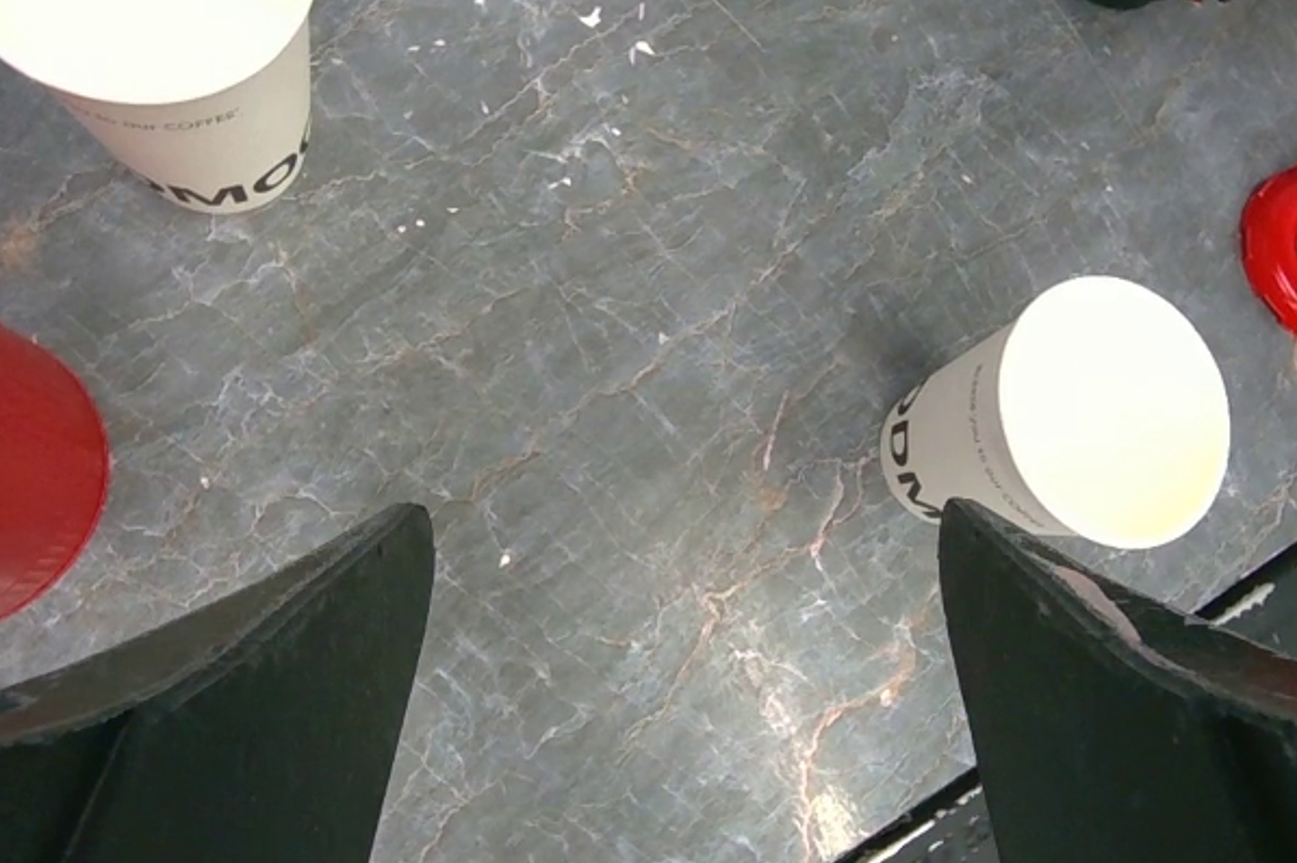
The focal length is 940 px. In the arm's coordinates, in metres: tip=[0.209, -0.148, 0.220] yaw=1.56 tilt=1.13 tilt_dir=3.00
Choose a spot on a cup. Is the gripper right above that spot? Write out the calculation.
Cup: pixel (1066, 430)
Going straight down, the gripper lands at: (536, 582)
Offset right in the picture ≈ 0.153 m
Offset up in the picture ≈ 0.044 m
Picture right, in the arm's axes = (cos(yaw), sin(yaw)) = (cos(1.56), sin(1.56)) = (0.011, 1.000)
Picture up, in the arm's axes = (-sin(yaw), cos(yaw)) = (-1.000, 0.011)
Move = offset right × picture right + offset up × picture up = 0.153 × (0.011, 1.000) + 0.044 × (-1.000, 0.011) = (-0.042, 0.153) m
New position = tip + move = (0.209, -0.148) + (-0.042, 0.153) = (0.167, 0.005) m
Distance to move = √((-0.042)² + 0.153²) = 0.159 m
Lined up (within 0.02 m)? 0.159 ≥ 0.02, so no
